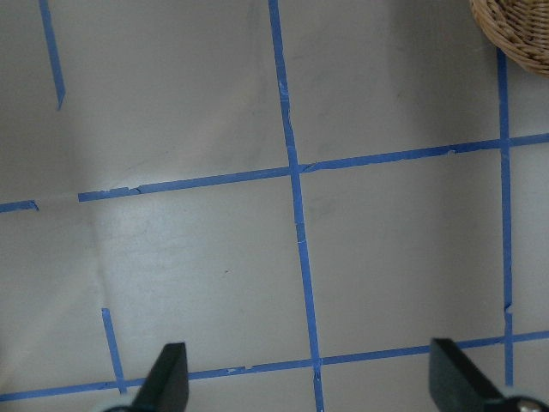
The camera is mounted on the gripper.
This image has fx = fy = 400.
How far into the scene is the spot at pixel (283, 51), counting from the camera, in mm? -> 425 millimeters from the camera.
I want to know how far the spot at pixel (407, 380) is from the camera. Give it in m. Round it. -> Looks like 0.49 meters.
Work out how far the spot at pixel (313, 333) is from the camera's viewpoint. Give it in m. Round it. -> About 0.48 meters from the camera.
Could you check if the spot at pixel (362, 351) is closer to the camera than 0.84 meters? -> yes
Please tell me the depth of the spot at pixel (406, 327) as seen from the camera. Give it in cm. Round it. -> 48 centimeters or so.
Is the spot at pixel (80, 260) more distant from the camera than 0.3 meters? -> yes
